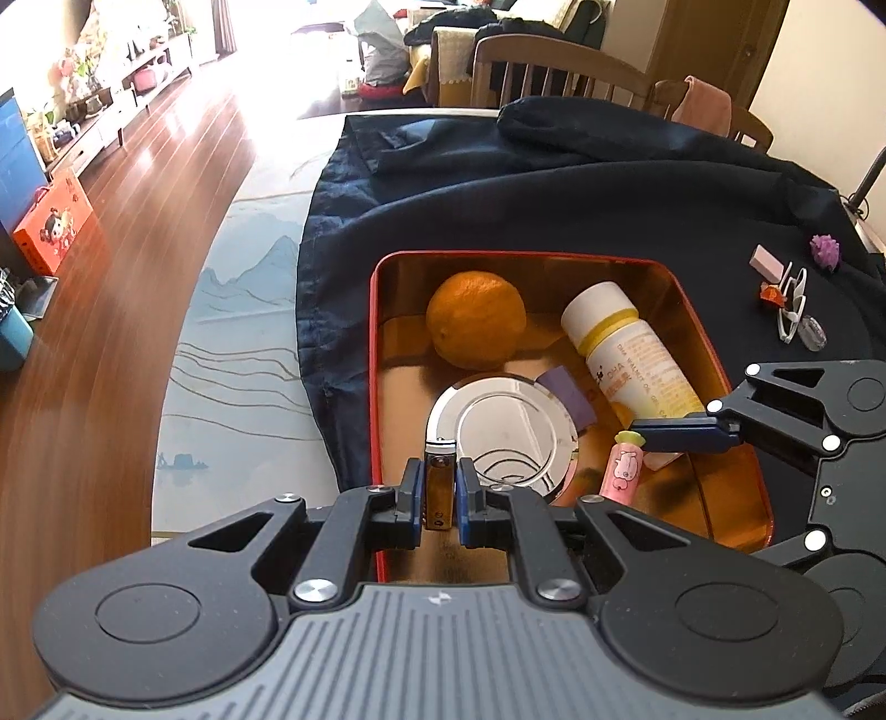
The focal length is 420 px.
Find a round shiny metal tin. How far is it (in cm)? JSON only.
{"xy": [504, 438], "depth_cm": 19.3}
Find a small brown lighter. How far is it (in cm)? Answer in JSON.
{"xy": [441, 490], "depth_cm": 14.0}
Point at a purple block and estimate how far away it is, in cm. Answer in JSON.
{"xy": [568, 396], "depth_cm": 21.6}
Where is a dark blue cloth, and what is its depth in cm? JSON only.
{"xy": [554, 194], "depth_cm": 30.8}
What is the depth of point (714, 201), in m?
0.359
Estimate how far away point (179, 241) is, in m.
1.414
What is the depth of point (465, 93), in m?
1.570
